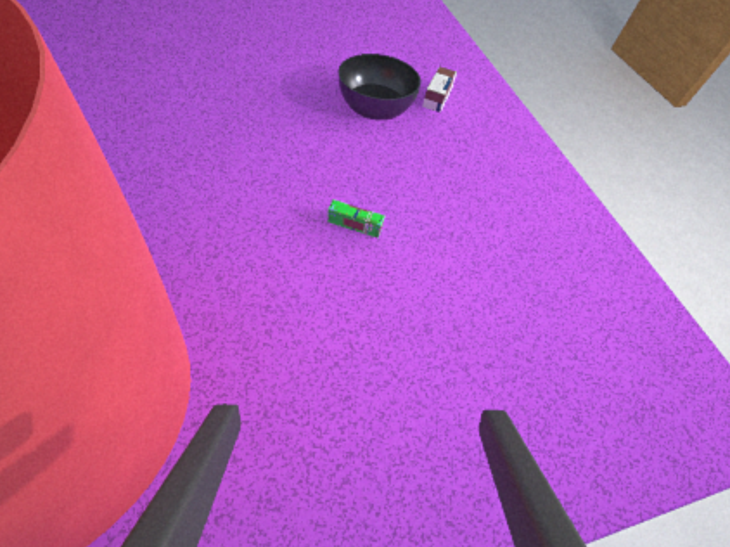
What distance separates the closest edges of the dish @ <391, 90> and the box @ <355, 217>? About 16.0 cm.
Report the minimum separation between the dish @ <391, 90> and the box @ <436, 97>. About 1.1 cm.
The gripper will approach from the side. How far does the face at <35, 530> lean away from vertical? About 5 degrees.
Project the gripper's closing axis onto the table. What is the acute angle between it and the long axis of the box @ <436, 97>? About 70 degrees.
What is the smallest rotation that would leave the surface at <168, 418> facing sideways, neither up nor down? About 6 degrees.
